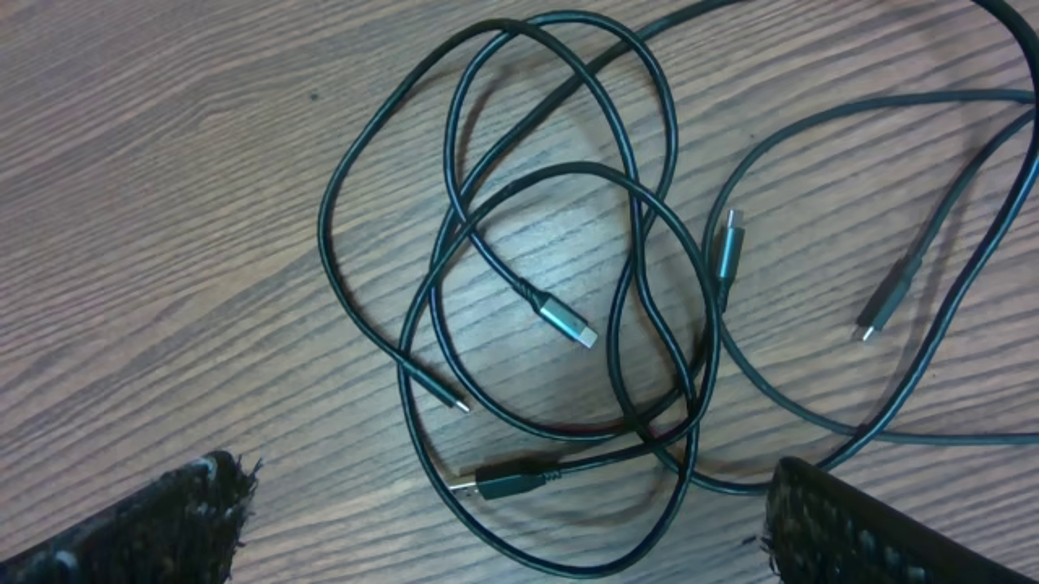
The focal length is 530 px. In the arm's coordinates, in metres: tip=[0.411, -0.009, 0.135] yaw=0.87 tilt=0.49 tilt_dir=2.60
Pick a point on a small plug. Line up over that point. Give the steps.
Small plug: pixel (893, 289)
Spot straight below the gripper: (543, 383)
Offset right in the image ≈ 0.146 m
Offset up in the image ≈ 0.041 m
Image right, in the arm's axes = (cos(yaw), sin(yaw)) = (cos(0.87), sin(0.87)) = (0.645, 0.764)
Image up, in the arm's axes = (-sin(yaw), cos(yaw)) = (-0.764, 0.645)
Move = offset right * image right + offset up * image up = 0.146 * (0.645, 0.764) + 0.041 * (-0.764, 0.645) = (0.063, 0.138) m
New position = tip + move = (0.411, -0.009) + (0.063, 0.138) = (0.474, 0.129) m
Length of the move = sqrt(0.063^2 + 0.138^2) = 0.152 m
Lined up before moving (within 0.02 m)? 0.152 >= 0.02, so no
